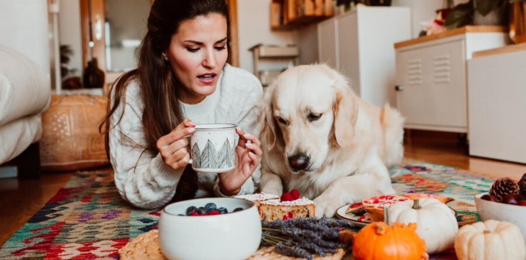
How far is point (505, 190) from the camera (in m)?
1.128
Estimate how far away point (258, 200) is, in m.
1.393
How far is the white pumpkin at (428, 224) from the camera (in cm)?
104.8
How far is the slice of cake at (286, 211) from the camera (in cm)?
128.1
